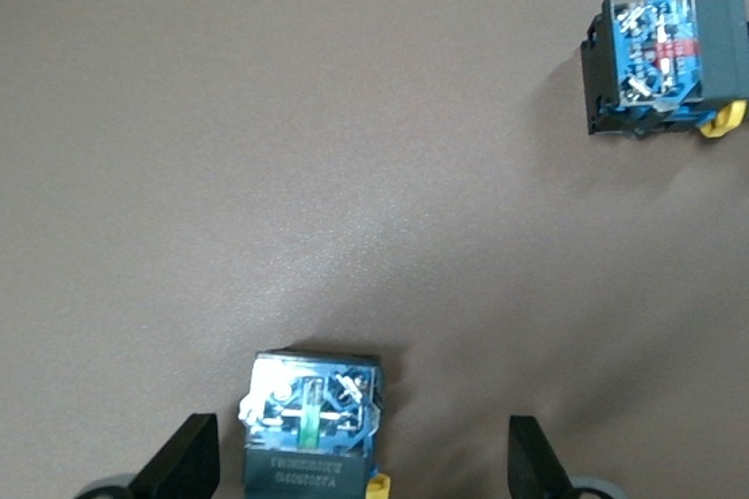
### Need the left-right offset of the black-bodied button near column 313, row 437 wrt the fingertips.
Roughly 11 mm to the left for the black-bodied button near column 313, row 437.

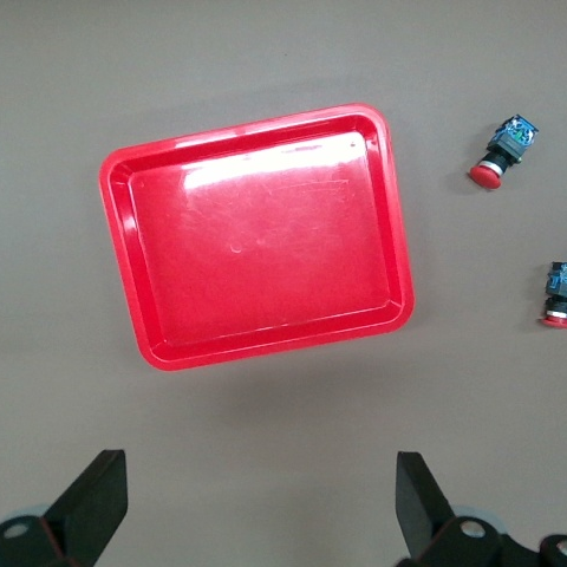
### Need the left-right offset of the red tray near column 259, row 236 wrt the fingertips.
Roughly 29 mm to the left for the red tray near column 259, row 236.

